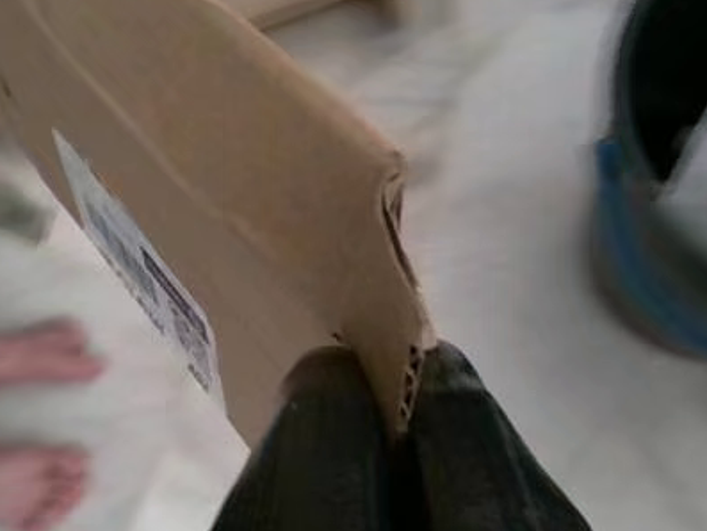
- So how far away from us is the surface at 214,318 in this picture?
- 142 millimetres.
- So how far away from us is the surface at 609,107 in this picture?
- 460 millimetres.
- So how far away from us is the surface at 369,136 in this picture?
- 78 millimetres.
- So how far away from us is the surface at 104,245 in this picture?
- 193 millimetres.
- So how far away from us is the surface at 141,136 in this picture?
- 130 millimetres.
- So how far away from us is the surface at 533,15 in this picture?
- 843 millimetres.
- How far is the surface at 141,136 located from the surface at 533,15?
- 795 millimetres.
